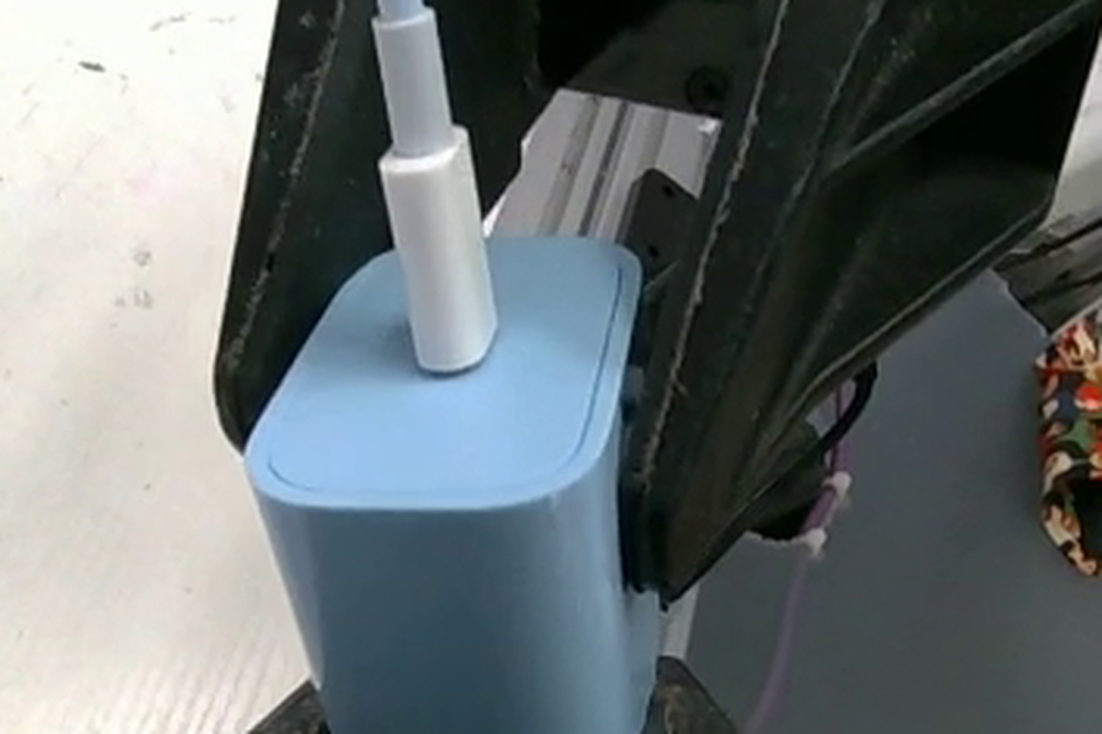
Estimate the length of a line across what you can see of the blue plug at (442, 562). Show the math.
Physical span ≈ 2.6 cm
Endpoints: (282, 572), (619, 551)
Span in the image = sqrt((619 - 282)^2 + (572 - 551)^2) = 338 px
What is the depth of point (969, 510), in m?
0.634
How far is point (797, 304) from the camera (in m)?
0.111
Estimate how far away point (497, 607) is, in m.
0.092
